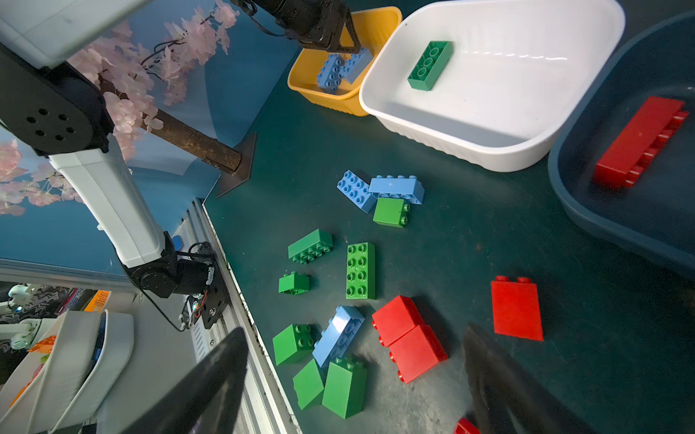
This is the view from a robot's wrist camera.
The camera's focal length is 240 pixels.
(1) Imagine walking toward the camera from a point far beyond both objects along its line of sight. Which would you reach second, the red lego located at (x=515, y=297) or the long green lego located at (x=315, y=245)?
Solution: the red lego
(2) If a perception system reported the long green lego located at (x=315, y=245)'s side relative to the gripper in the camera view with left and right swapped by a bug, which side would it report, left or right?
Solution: right
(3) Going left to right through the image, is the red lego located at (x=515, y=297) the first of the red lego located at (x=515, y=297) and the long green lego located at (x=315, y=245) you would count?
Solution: no
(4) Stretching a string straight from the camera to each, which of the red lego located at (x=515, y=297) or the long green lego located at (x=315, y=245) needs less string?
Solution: the red lego
